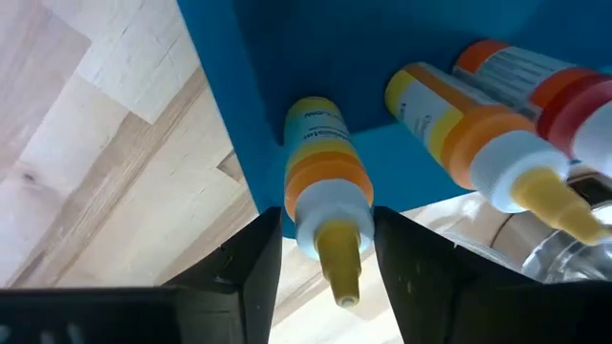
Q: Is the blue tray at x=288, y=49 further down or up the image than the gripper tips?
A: up
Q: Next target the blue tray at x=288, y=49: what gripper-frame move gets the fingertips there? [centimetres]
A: left 1.9, up 5.8 and forward 8.0
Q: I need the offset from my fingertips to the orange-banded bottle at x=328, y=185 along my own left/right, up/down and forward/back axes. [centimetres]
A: left 0.3, up 1.6 and back 0.5
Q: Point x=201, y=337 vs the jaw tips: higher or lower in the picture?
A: lower
